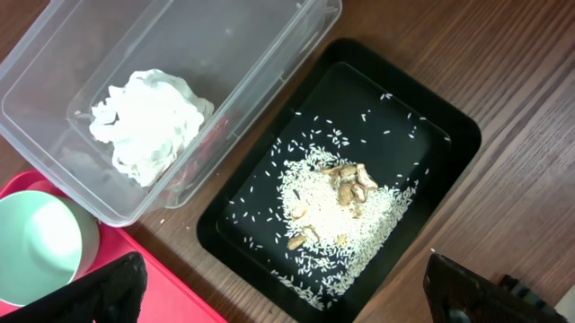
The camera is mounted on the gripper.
> Grasp planning: width of the black tray, in centimetres? Round it. Format: JSON
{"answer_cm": 27}
> How far is the black tray from me, looking through this camera, in centimetres? Round it. Format: JSON
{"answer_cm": 33}
